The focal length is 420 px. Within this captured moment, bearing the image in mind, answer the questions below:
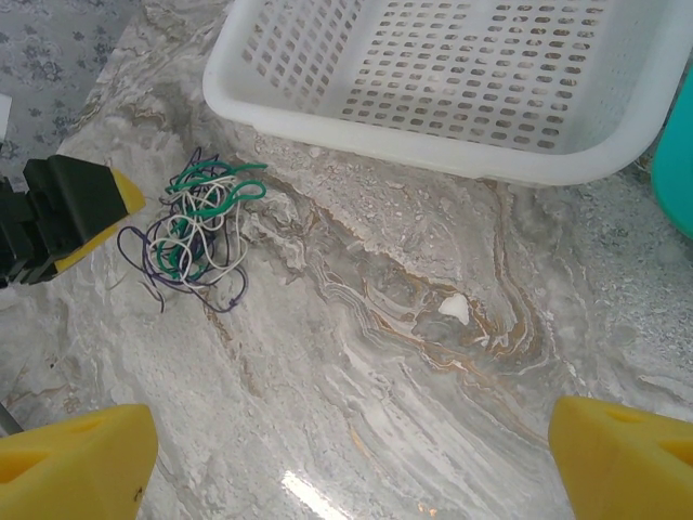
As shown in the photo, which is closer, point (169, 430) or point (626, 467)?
point (626, 467)

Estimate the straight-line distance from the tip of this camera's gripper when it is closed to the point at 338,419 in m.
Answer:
0.216

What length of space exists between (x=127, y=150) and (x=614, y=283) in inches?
18.79

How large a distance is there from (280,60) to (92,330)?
12.37 inches

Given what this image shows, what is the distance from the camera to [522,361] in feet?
0.852

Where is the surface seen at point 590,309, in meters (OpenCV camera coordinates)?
(0.146, 0.029, 0.252)

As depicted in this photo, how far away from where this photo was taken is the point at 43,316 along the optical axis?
44.9cm

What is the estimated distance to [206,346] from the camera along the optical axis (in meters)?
0.356

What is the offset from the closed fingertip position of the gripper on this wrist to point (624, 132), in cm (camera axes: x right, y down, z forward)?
(11.2, -8.8, 7.8)

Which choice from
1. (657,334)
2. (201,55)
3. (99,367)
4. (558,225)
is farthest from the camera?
(201,55)

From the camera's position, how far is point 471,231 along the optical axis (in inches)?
11.53

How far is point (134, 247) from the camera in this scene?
42.0cm

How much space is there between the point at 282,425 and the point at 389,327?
10.8 centimetres

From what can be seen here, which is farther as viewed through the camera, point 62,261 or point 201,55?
point 201,55

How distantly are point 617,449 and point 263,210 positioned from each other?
329mm

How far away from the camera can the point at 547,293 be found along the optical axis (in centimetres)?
26.4

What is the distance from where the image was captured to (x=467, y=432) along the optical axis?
0.858 feet

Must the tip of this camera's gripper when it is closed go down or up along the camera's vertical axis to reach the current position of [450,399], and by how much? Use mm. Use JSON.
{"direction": "down", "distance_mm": 53}

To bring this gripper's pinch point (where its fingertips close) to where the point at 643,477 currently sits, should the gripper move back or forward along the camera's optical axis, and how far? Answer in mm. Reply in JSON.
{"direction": "back", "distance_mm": 27}

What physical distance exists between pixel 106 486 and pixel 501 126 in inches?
11.82

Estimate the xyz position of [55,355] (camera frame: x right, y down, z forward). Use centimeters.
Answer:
(-29.7, 9.7, 42.6)

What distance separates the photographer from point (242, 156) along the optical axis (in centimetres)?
39.5

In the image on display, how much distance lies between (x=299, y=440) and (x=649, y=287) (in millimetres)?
246

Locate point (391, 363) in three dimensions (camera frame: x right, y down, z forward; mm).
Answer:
(30, 71, 291)

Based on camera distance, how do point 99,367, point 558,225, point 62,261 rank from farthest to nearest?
point 99,367 > point 62,261 > point 558,225

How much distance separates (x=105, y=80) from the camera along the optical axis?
517mm
